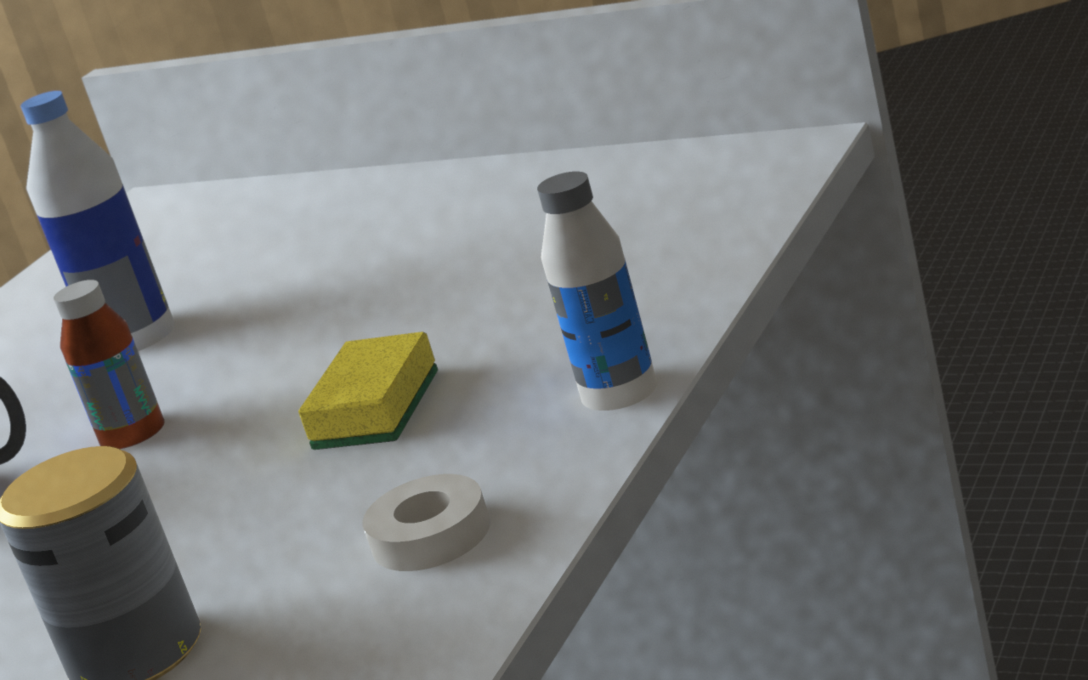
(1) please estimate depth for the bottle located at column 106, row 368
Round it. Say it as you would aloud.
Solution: one hundred twenty-five centimetres
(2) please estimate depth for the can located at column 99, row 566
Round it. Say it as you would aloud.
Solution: ninety-seven centimetres
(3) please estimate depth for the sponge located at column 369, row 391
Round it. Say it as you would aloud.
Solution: one hundred eighteen centimetres
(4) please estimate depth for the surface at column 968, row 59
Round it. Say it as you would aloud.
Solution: three hundred seventy-four centimetres
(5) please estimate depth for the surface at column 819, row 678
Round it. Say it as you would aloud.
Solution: one hundred seventy-four centimetres
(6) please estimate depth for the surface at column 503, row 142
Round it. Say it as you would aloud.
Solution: one hundred fifty-nine centimetres
